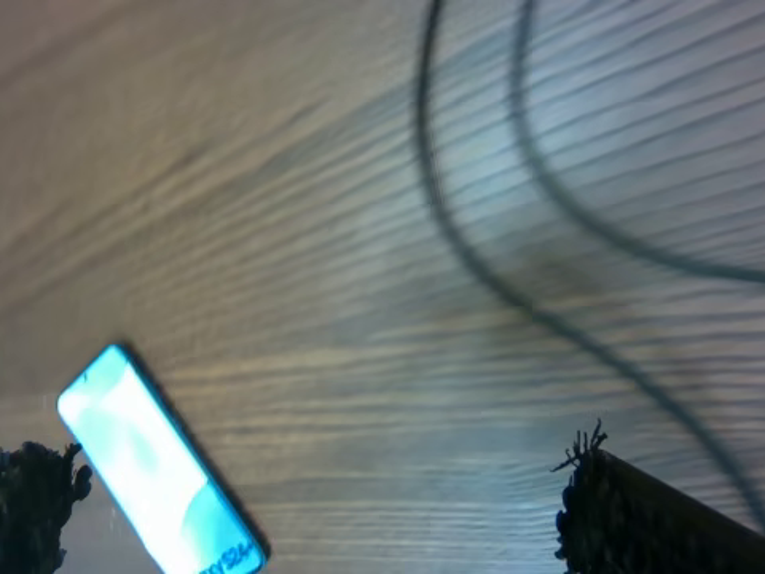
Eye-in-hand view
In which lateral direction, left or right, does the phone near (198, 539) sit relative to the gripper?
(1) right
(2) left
(2)
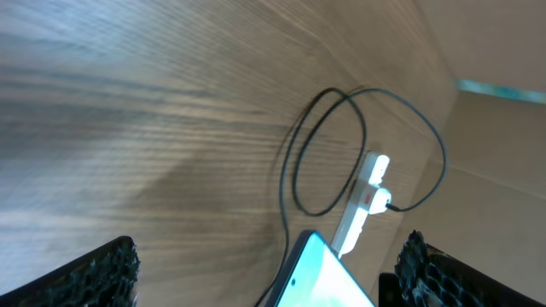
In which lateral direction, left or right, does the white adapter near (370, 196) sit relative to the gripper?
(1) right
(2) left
(1)
